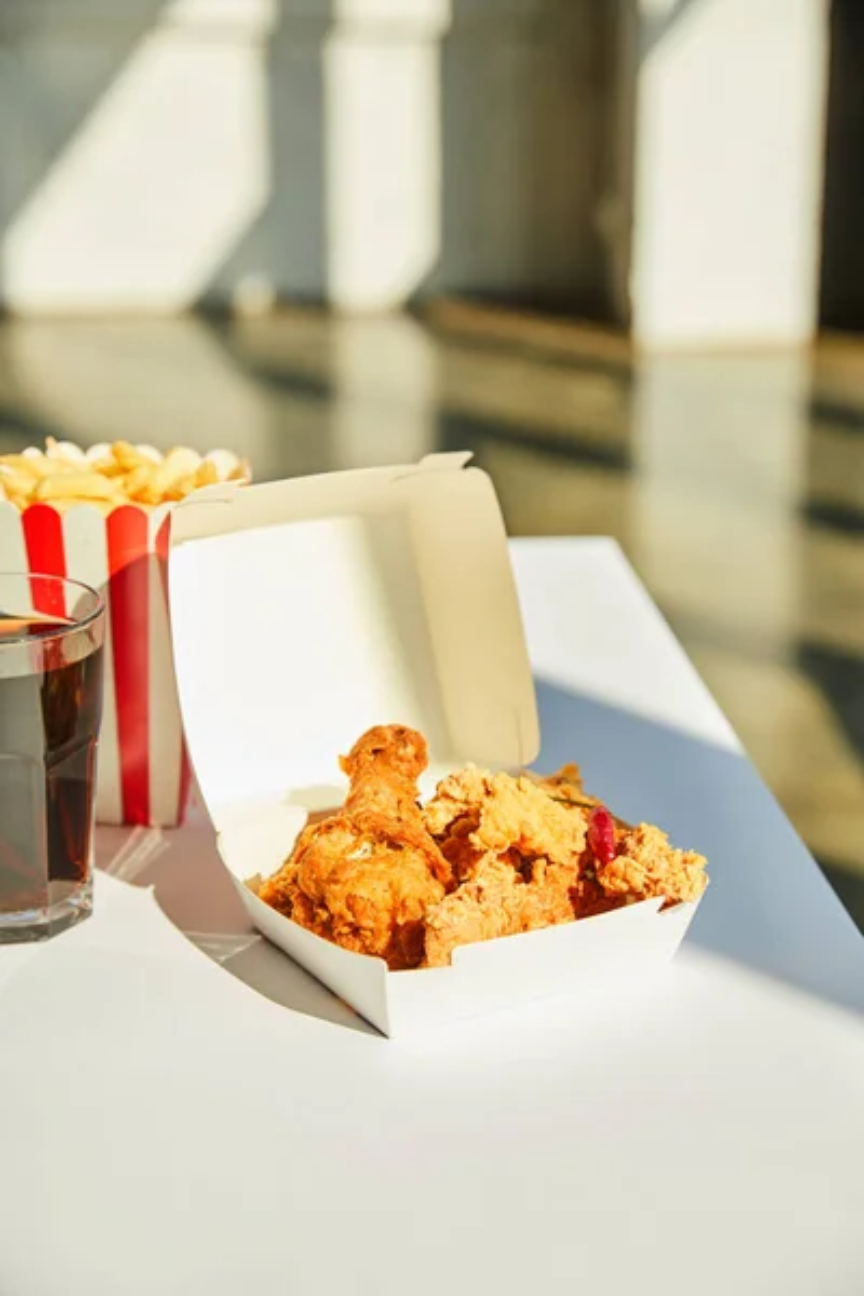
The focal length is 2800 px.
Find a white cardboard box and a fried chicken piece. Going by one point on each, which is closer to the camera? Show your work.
White cardboard box: pixel (348, 666), depth ≈ 116.1 cm
Fried chicken piece: pixel (368, 856), depth ≈ 99.6 cm
Comparison: 99.6 < 116.1
Closer to the camera: fried chicken piece
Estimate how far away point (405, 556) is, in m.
1.16
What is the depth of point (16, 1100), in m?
0.93
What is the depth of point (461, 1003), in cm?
96.2
